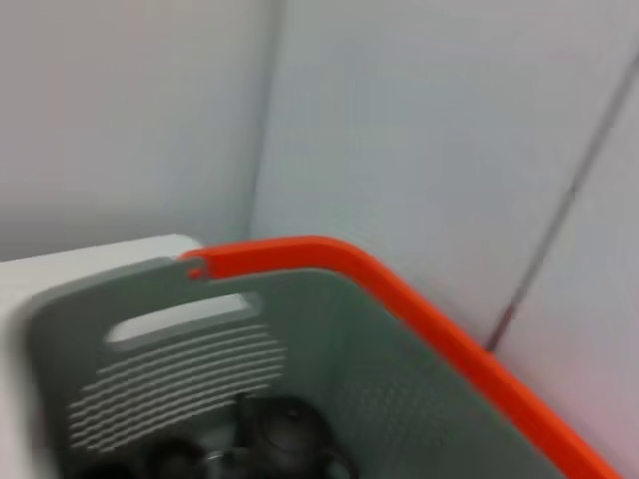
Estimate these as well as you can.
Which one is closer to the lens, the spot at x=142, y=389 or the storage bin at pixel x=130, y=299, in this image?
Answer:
The storage bin at pixel x=130, y=299.
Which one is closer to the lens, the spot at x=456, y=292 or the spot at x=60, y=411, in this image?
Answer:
The spot at x=60, y=411.
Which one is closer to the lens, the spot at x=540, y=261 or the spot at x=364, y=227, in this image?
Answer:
The spot at x=540, y=261.
